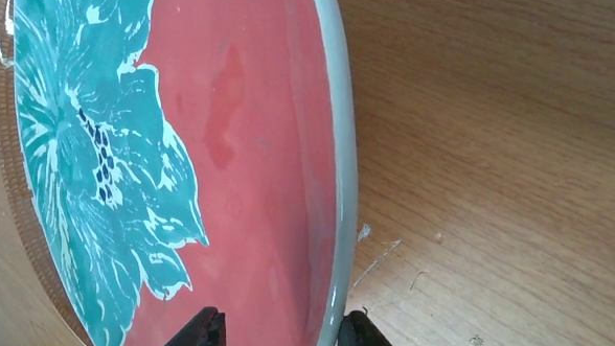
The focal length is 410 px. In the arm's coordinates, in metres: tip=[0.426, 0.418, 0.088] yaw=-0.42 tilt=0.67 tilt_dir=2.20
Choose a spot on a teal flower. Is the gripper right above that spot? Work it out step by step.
Teal flower: pixel (111, 179)
Going straight down, the gripper lands at: (315, 303)
Offset right in the picture ≈ -0.118 m
Offset up in the picture ≈ 0.021 m
Picture right, in the arm's axes = (cos(yaw), sin(yaw)) = (cos(-0.42), sin(-0.42)) = (0.913, -0.408)
Picture up, in the arm's axes = (-sin(yaw), cos(yaw)) = (0.408, 0.913)
Move = offset right × picture right + offset up × picture up = -0.118 × (0.913, -0.408) + 0.021 × (0.408, 0.913) = (-0.099, 0.067) m
Goal = tip + move = (0.426, 0.418) + (-0.099, 0.067) = (0.327, 0.485) m
Distance to move = √((-0.099)² + 0.067²) = 0.120 m
Lined up (within 0.02 m)? 0.120 ≥ 0.02, so no
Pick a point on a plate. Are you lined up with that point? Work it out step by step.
Plate: pixel (186, 129)
Going straight down, the gripper lands at: (315, 303)
Offset right in the picture ≈ -0.058 m
Offset up in the picture ≈ 0.044 m
Picture right, in the arm's axes = (cos(yaw), sin(yaw)) = (cos(-0.42), sin(-0.42)) = (0.913, -0.408)
Picture up, in the arm's axes = (-sin(yaw), cos(yaw)) = (0.408, 0.913)
Move = offset right × picture right + offset up × picture up = -0.058 × (0.913, -0.408) + 0.044 × (0.408, 0.913) = (-0.035, 0.064) m
Goal = tip + move = (0.426, 0.418) + (-0.035, 0.064) = (0.391, 0.482) m
Distance to move = √((-0.035)² + 0.064²) = 0.073 m
Lined up (within 0.02 m)? 0.073 ≥ 0.02, so no
